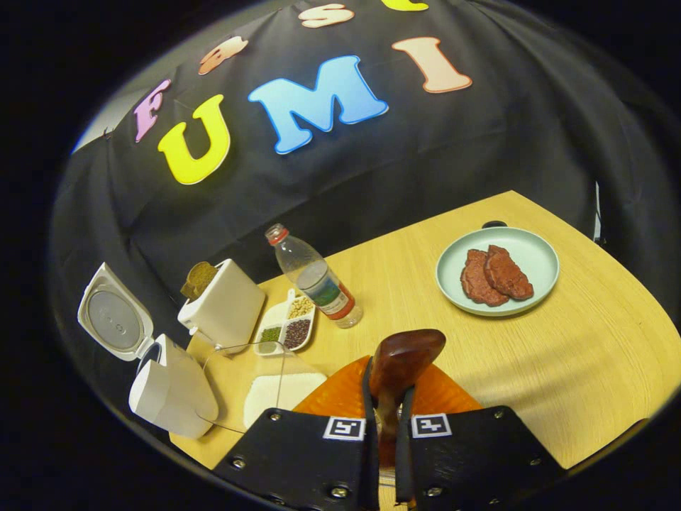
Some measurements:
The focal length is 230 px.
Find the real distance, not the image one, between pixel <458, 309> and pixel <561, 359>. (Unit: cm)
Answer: 17.2
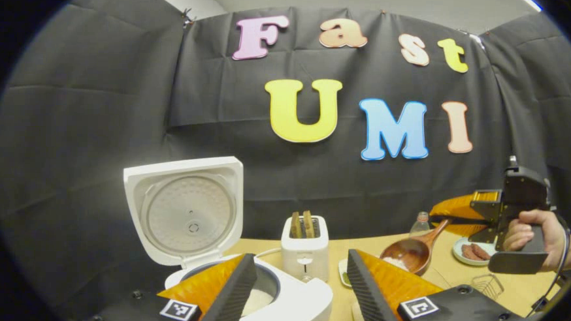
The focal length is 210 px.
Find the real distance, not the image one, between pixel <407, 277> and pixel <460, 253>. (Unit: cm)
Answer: 77.7
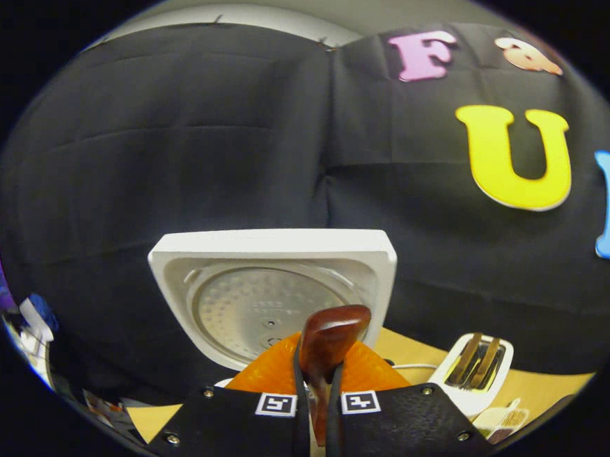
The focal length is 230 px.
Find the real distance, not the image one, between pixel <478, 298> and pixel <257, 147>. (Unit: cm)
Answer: 90.0
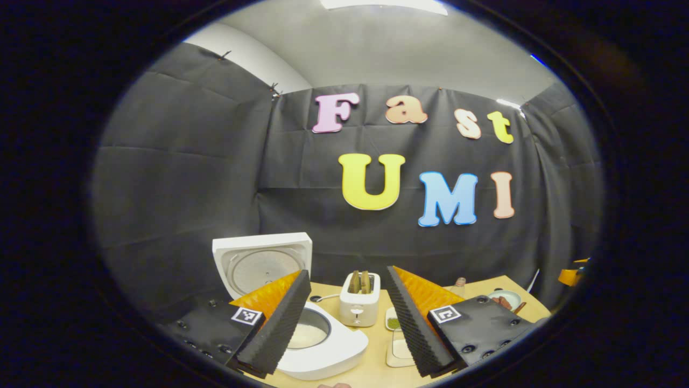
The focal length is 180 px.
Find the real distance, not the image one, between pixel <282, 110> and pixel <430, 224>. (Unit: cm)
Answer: 131.7
